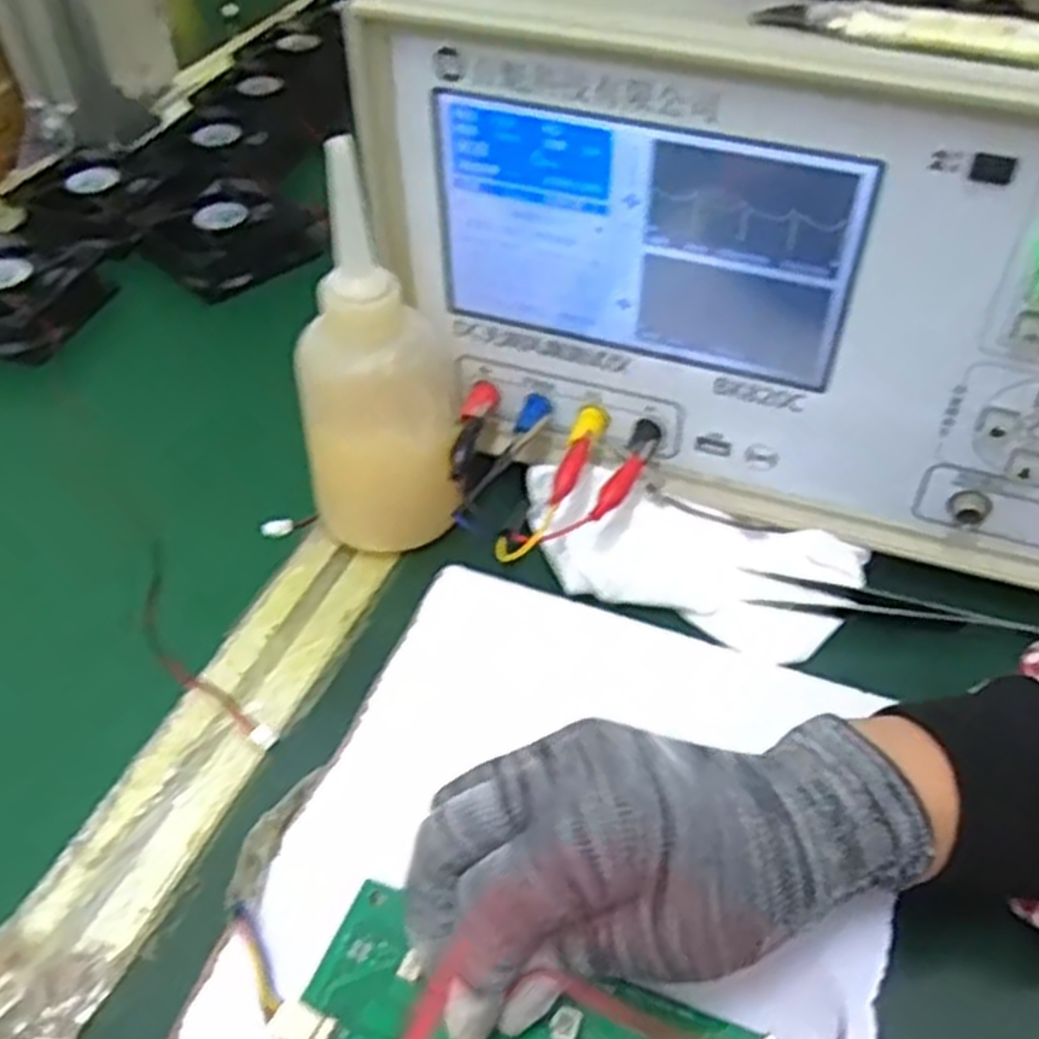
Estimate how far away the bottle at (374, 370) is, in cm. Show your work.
Opposite edges: (339, 135), (404, 554)
True size ≈ 16.9 cm
Size in the image = √((404 − 339)² + (554 − 135)²) = 424 px
Focal length ≈ 980 px
Distance from the camera = focal length × true size ÷ size in the image = 980 × 16.9 ÷ 424 = 39.1 cm
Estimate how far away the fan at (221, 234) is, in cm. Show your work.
Opposite edges: (164, 273), (300, 205)
True size ≈ 9.1 cm
Size in the image = √((300 − 164)² + (273 − 205)²) = 152 px
Distance from the camera = focal length × true size ÷ size in the image = 980 × 9.1 ÷ 152 = 58.7 cm
